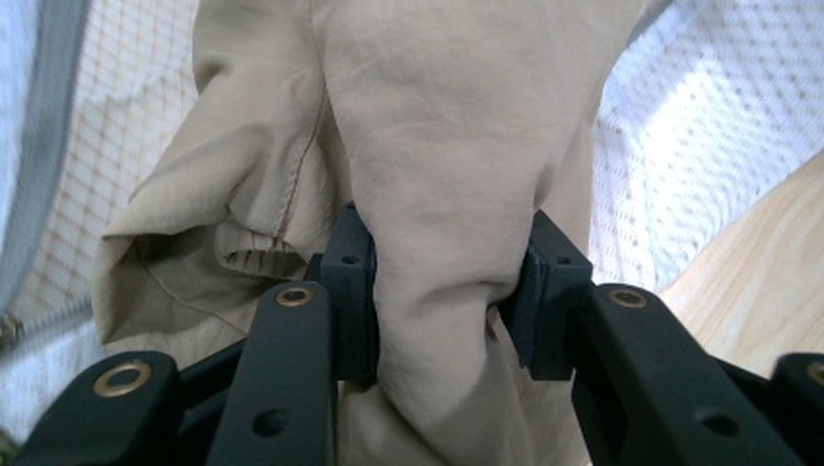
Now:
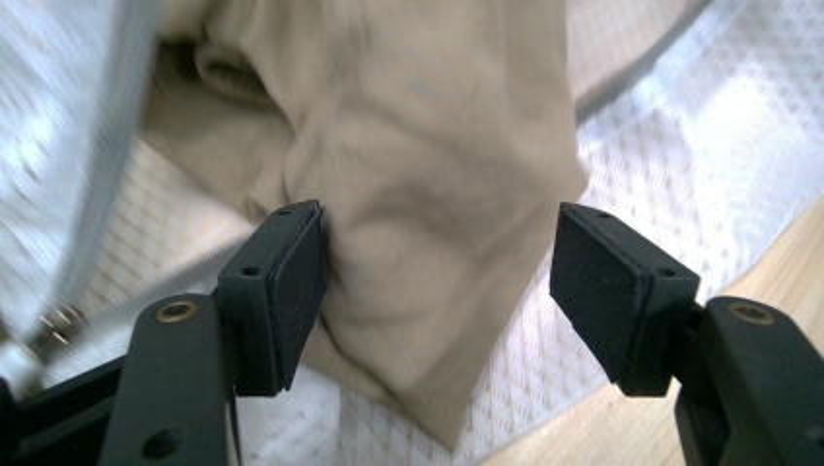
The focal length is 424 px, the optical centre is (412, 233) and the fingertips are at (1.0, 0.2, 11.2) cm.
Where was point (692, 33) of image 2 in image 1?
[655, 31]
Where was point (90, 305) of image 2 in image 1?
[28, 310]
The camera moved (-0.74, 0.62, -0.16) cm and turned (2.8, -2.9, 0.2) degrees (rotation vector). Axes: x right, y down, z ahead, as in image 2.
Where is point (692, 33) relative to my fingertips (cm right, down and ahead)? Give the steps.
In image 1: (655, 31)
Lens distortion: small, but the parallax is too slight for a reliable depth
Depth ≈ 17.9 cm
Right of the camera ≈ 12.0 cm
Down from the camera ≈ -8.6 cm
From the fingertips = (right, down, depth) - fingertips = (12.0, -8.6, 17.9) - (1.0, 0.2, 11.2) = (11.0, -8.8, 6.7) cm
Would the fingertips close on that exact spot? no
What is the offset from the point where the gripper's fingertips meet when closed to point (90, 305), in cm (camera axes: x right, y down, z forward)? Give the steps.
In image 1: (28, 310)
Lens distortion: small
With the camera's turn undone = (28, 310) rotated by (-2.8, 2.9, -0.2) degrees = (62, 329)
Parallax in x = 62 - 90 = -28 px
Pixels from centre = 62 - 412 = -350 px
Depth = (focal length * move right - pixels from centre * move ahead) / parallax = (424 * (-0.74) - (-350) * (-0.16)) / (-28) = (-313.76 - 56) / (-28) = -369.76 / (-28) = 13.2 cm
Right of the camera ≈ -10.2 cm
Down from the camera ≈ 2.3 cm
From the fingertips = (right, down, depth) - fingertips = (-10.2, 2.3, 13.2) - (1.0, 0.2, 11.2) = (-11.2, 2.1, 2.0) cm
Would the fingertips close on that exact spot? no
